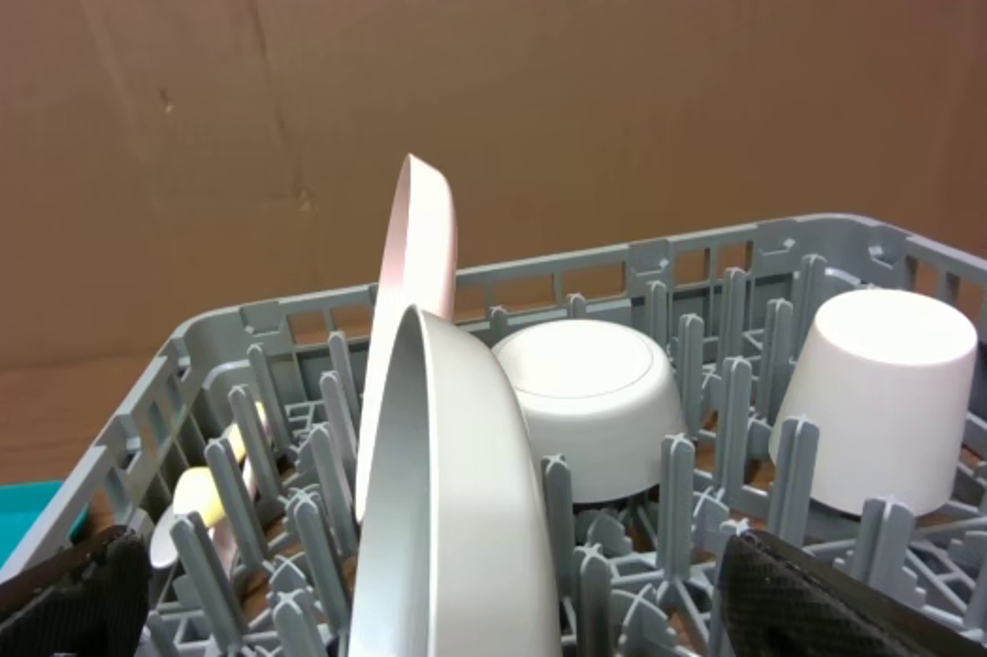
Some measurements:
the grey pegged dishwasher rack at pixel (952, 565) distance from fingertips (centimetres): 29.2
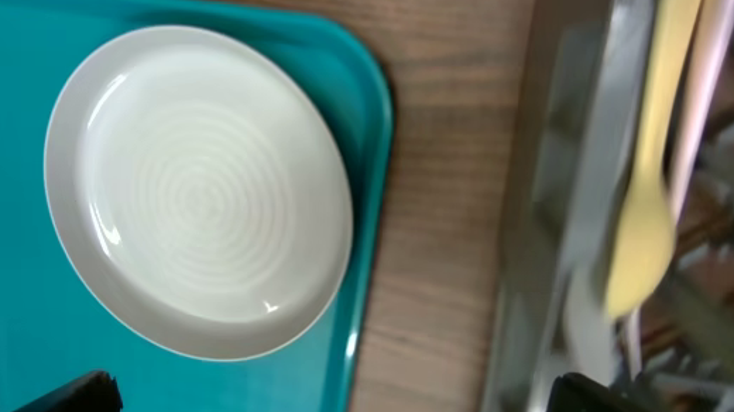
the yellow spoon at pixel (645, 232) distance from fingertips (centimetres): 12.9
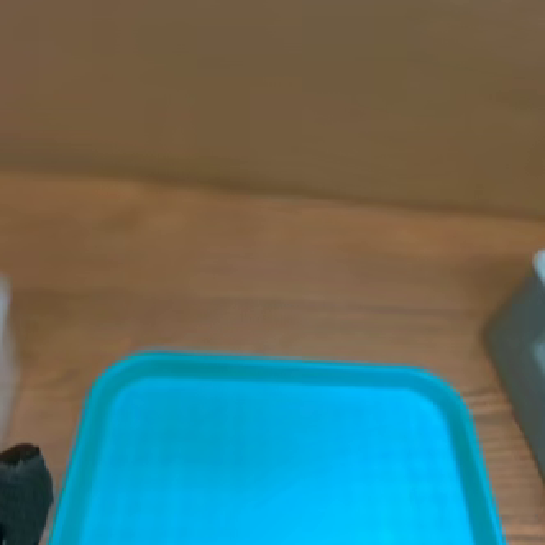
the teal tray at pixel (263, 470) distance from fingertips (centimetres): 31.7
